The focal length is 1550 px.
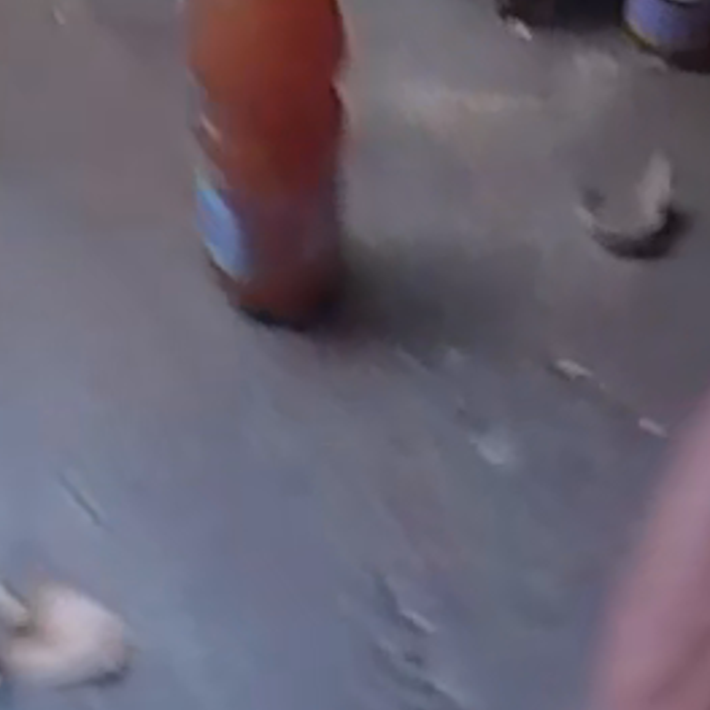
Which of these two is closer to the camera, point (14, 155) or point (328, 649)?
point (328, 649)

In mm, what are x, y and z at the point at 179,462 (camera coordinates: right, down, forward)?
(-81, 50, 719)

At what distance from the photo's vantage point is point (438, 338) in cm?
76.3

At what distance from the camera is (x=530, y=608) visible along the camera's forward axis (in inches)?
27.00

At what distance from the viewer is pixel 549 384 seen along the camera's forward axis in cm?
75.2

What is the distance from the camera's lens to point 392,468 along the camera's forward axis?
0.724 metres

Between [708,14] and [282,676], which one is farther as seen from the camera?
[708,14]

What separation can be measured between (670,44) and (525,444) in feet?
0.862

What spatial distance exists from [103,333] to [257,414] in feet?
0.283

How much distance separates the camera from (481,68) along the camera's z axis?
859 millimetres

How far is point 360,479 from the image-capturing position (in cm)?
71.9

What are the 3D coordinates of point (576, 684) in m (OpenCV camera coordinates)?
(0.096, 0.142, 0.667)

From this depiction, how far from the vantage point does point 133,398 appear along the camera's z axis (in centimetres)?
73.2

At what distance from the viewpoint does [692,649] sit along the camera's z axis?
0.425 meters

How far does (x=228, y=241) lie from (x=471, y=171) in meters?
0.172

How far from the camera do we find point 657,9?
0.840m

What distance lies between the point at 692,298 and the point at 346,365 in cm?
17.9

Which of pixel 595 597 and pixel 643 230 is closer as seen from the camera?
pixel 595 597

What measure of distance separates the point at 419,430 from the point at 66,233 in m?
0.204

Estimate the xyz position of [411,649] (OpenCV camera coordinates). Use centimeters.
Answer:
(2.5, 12.8, 67.6)

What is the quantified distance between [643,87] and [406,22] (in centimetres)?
14.0
